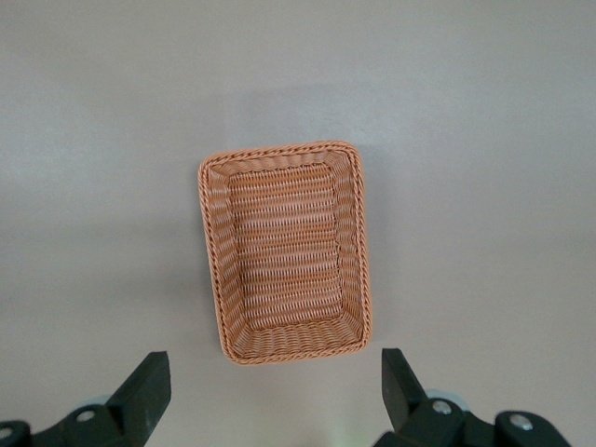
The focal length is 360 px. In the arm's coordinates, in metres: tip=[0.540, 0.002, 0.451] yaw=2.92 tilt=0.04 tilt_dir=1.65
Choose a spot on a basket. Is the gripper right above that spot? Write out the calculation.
Basket: pixel (282, 207)
Spot straight below the gripper: (288, 220)
Gap right in the picture ≈ -0.008 m
Gap up in the picture ≈ 0.024 m
Picture right, in the arm's axes = (cos(yaw), sin(yaw)) = (cos(2.92), sin(2.92)) = (-0.976, 0.220)
Picture up, in the arm's axes = (-sin(yaw), cos(yaw)) = (-0.220, -0.976)
Move = gap right · picture right + gap up · picture up = -0.008 · (-0.976, 0.220) + 0.024 · (-0.220, -0.976) = (0.003, -0.025) m
Goal = tip + move = (0.540, 0.002) + (0.003, -0.025) = (0.543, -0.023) m
Length of the move = √(0.003² + (-0.025)²) = 0.025 m
Lined up (within 0.02 m)? 0.025 ≥ 0.02, so no
